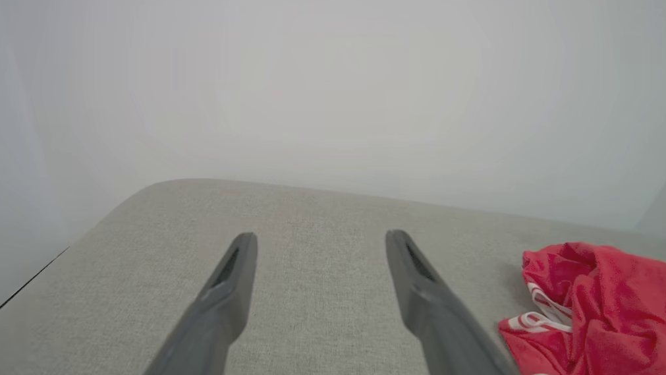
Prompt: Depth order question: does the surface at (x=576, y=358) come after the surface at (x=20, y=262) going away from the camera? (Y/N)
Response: N

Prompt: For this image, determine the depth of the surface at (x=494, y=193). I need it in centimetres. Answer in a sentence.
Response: Along the camera's viewing axis, the surface at (x=494, y=193) is 69.0 cm out.

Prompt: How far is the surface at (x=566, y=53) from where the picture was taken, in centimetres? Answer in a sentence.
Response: Looking through the camera, the surface at (x=566, y=53) is about 57.6 cm away.

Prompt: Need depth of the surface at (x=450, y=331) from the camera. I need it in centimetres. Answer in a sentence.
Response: The surface at (x=450, y=331) appears at a camera distance of 6.7 cm.

